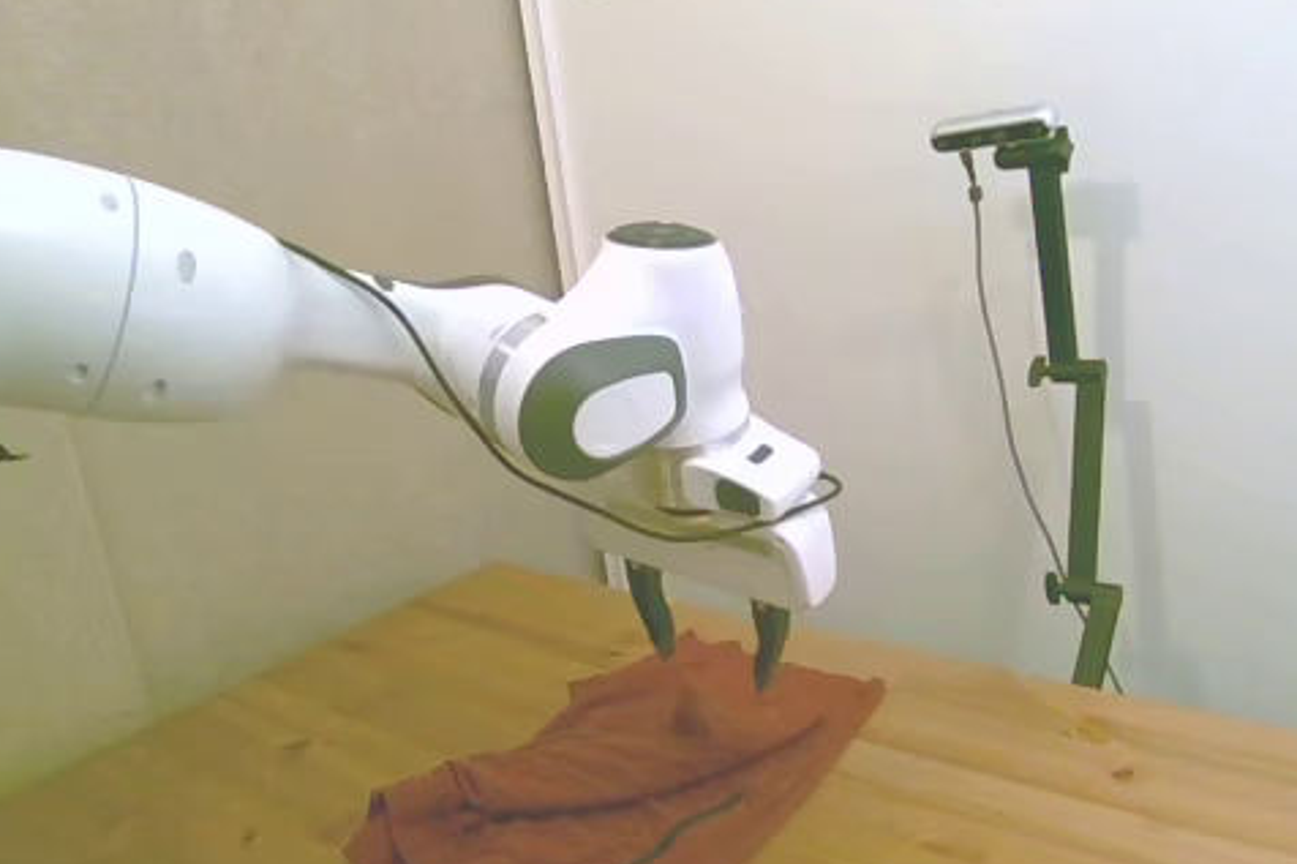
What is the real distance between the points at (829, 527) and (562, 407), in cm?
21.3
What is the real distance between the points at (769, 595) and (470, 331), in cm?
27.0
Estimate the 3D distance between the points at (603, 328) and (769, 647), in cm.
28.0
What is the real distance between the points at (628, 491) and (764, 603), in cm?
12.3
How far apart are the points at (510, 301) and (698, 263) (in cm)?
12.0
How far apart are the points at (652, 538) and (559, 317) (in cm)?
21.3
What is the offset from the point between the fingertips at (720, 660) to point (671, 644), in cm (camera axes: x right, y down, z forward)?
-3.7, -1.0, 1.5
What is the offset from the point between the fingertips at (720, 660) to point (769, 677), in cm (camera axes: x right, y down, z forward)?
3.3, 0.4, -3.8
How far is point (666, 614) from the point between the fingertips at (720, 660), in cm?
5.5
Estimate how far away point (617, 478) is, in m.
0.758
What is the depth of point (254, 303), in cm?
46.8
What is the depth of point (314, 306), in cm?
59.2
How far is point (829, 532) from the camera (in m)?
0.700
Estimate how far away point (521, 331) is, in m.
0.620
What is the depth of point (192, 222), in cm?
45.5
